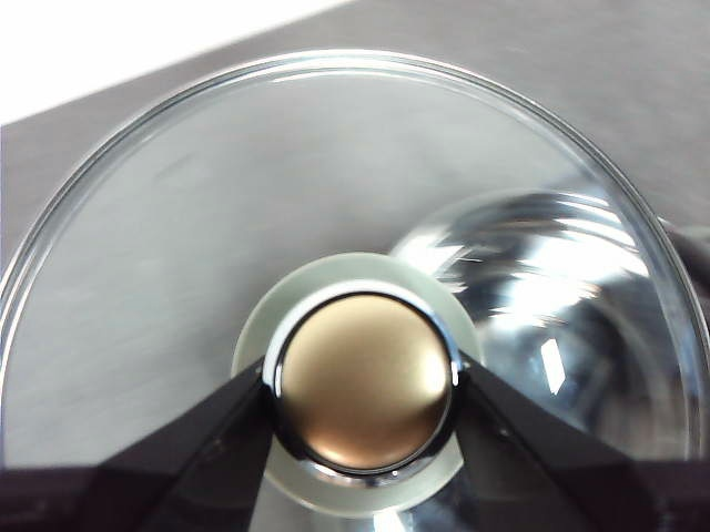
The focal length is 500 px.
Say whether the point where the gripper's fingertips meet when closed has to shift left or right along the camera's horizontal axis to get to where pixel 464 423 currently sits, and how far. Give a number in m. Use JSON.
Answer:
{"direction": "right", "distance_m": 0.023}

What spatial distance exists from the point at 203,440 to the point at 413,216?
40.4 cm

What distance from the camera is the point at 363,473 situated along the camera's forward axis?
101 mm

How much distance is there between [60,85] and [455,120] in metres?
0.406

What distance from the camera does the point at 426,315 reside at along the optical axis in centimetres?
10.8

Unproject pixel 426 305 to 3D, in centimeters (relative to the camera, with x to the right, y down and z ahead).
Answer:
(1.4, 0.8, 10.9)

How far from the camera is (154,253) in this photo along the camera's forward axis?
47.0 cm

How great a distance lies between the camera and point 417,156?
49.9cm

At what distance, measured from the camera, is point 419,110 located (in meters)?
0.519

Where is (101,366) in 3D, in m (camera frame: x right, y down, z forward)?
(-0.224, 0.085, 0.433)

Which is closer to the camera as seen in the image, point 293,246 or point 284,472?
point 284,472

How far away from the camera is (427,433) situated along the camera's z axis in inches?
4.03

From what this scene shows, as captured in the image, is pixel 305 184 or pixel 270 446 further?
pixel 305 184

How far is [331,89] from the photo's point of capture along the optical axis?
53.3cm

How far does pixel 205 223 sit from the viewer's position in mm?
480

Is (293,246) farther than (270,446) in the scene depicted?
Yes

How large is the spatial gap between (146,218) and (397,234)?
239mm

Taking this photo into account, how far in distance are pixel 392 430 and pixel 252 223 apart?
401 mm

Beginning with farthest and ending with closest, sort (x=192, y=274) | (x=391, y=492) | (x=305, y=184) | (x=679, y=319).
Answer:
(x=305, y=184)
(x=192, y=274)
(x=679, y=319)
(x=391, y=492)

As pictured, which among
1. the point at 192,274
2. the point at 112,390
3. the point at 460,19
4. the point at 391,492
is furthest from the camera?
the point at 460,19

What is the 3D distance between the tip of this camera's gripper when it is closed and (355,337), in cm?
2.9

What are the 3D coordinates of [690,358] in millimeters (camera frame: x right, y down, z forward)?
(117, 33, 181)

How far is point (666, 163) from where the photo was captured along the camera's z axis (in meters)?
0.488

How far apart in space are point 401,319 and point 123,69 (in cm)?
54.5

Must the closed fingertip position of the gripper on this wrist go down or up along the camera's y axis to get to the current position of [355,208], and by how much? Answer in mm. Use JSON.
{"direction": "up", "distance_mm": 82}

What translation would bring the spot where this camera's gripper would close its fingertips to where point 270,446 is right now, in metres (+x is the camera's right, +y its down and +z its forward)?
(-0.021, 0.014, -0.017)
